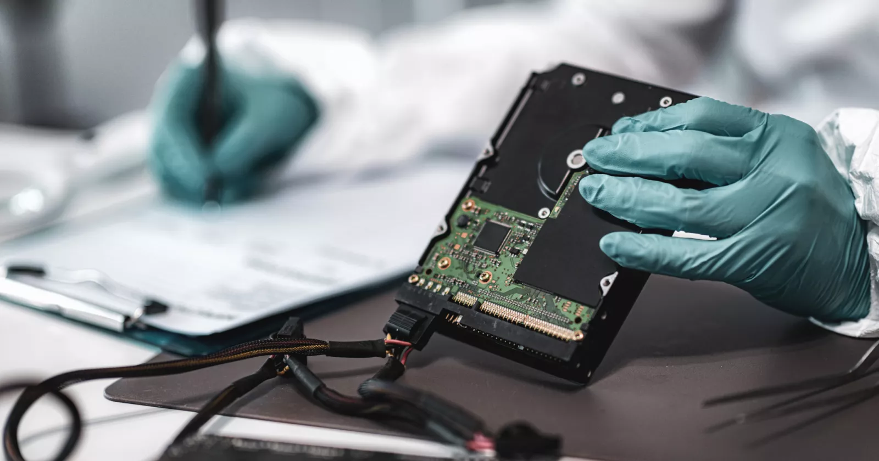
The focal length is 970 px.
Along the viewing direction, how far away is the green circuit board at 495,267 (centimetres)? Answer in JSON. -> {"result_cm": 47.6}
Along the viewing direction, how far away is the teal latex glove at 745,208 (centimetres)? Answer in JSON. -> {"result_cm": 46.2}
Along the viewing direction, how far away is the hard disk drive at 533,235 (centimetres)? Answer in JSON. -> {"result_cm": 47.7}
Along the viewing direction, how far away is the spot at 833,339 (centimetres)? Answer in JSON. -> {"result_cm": 50.4}
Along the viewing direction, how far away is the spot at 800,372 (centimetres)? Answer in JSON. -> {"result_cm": 46.7}
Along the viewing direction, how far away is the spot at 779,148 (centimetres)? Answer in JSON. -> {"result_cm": 46.7}
